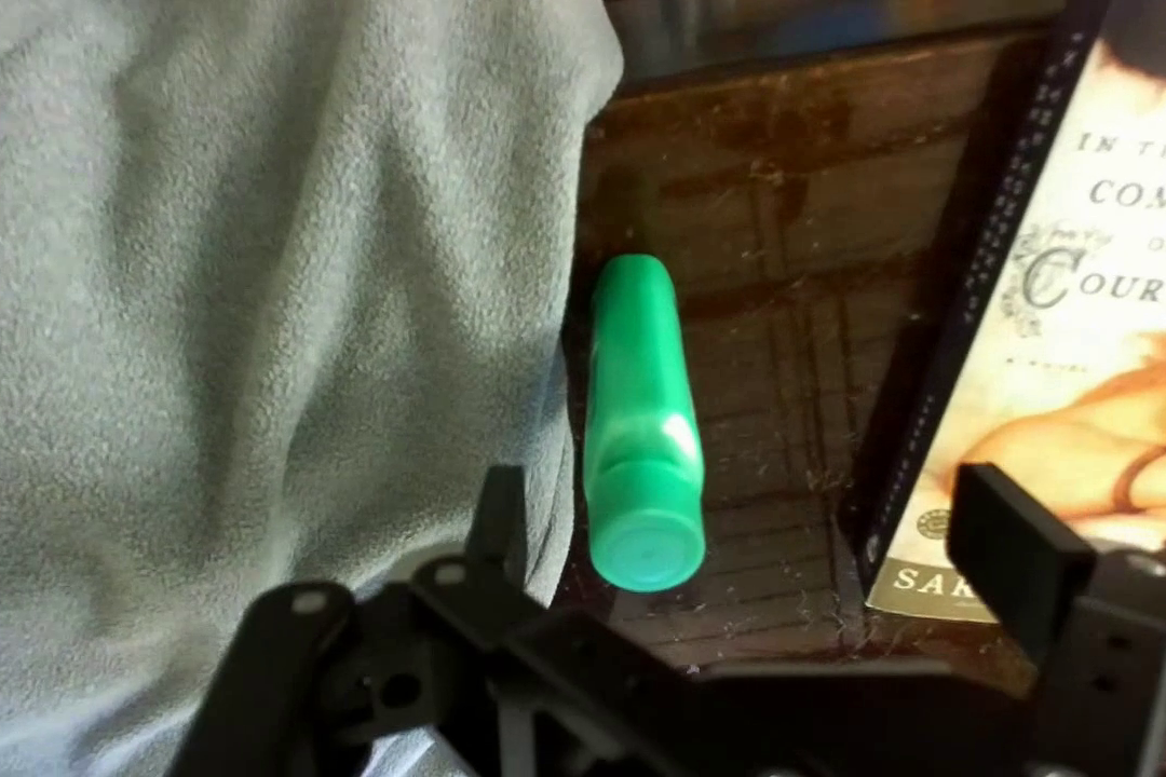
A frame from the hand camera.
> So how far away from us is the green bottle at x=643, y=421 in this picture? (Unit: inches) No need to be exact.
6 inches
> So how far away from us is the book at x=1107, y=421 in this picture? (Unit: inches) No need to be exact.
9 inches
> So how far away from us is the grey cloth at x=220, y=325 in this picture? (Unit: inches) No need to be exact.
7 inches
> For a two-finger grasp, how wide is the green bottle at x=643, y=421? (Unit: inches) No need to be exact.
1 inch
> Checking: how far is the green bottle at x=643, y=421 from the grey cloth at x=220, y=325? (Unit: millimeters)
103 millimeters
